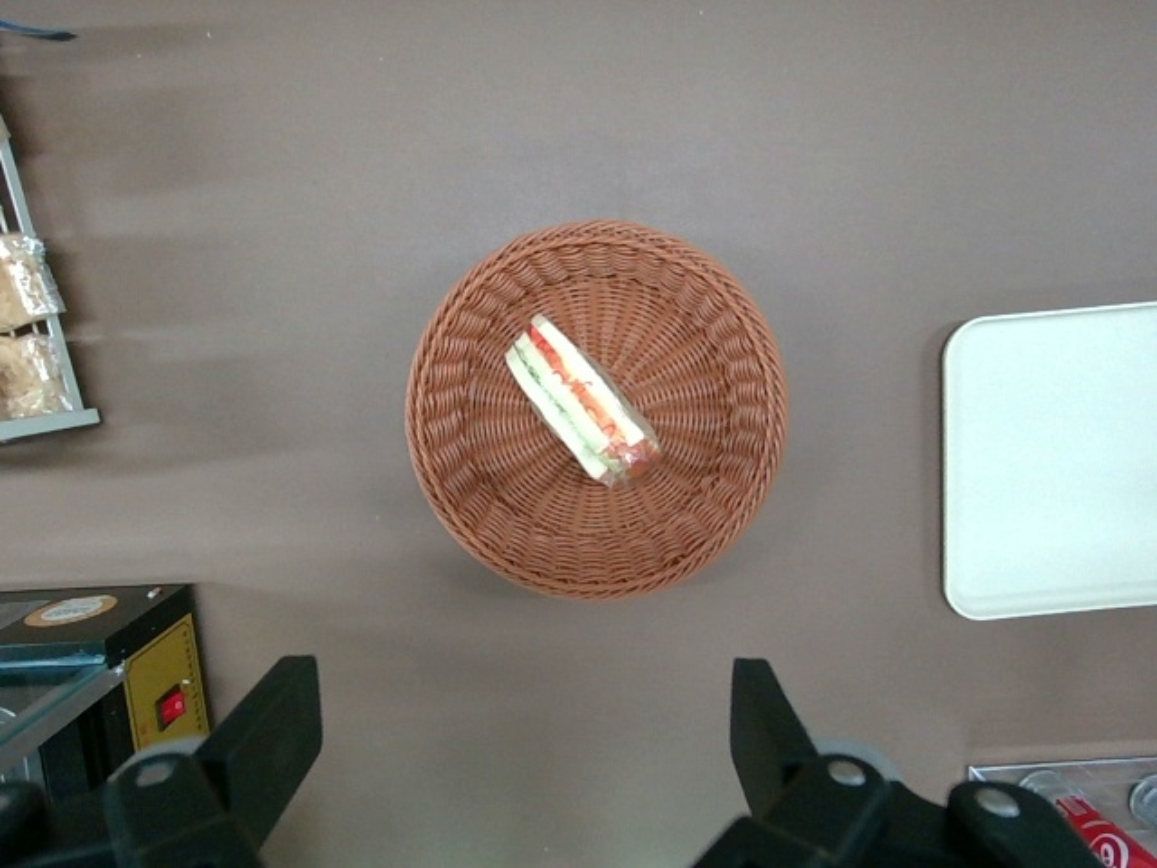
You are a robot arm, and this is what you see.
**Question:** I'm about to grab the sandwich. How wide is it, in cm?
**Answer:** 5.3 cm

**Question:** Between the tray @ (1060, 462) and the basket @ (476, 498), what's the distance, in cm?
**Answer:** Best guess: 50.1 cm.

**Question:** Ignore everything else; how wide is the basket, in cm?
**Answer:** It measures about 29.2 cm.

**Question:** How far away does the tray sit from the point where this was shot, in cm?
**Answer:** Somewhere near 60.1 cm.

**Question:** Which sits in front relative to the camera, the basket or the sandwich?
**Answer:** the sandwich

